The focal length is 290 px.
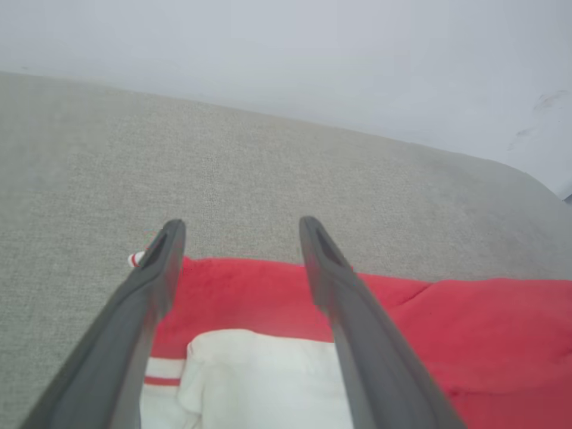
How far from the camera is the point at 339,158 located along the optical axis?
391 millimetres

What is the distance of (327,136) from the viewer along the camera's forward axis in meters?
0.428

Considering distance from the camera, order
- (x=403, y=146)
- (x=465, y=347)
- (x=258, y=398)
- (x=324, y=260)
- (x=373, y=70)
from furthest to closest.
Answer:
(x=373, y=70) → (x=403, y=146) → (x=465, y=347) → (x=258, y=398) → (x=324, y=260)

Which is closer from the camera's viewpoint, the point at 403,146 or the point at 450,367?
the point at 450,367

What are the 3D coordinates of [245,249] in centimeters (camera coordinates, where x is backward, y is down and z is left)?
(-23.9, 2.9, 3.3)

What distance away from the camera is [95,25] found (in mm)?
430

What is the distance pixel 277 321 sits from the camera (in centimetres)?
20.4

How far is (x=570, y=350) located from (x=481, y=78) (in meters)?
0.589

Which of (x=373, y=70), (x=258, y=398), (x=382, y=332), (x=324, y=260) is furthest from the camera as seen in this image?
(x=373, y=70)

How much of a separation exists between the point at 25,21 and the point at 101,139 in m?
0.352

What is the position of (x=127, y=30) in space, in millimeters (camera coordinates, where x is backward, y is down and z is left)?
(-447, -305, 260)

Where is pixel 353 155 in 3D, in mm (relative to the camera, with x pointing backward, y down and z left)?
(-410, -81, -91)

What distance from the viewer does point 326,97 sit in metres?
0.614

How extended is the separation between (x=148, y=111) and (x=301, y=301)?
28.7 centimetres

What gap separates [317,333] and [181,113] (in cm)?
30.1

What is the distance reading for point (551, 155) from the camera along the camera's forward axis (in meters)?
0.914

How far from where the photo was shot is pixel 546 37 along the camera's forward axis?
61.8 cm

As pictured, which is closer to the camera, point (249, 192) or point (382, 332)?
point (382, 332)

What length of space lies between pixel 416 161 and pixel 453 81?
1.065 feet

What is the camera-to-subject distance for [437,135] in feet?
2.485

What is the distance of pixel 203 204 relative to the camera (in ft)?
0.840

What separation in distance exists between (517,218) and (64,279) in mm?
541

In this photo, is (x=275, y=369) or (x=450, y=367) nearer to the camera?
(x=275, y=369)
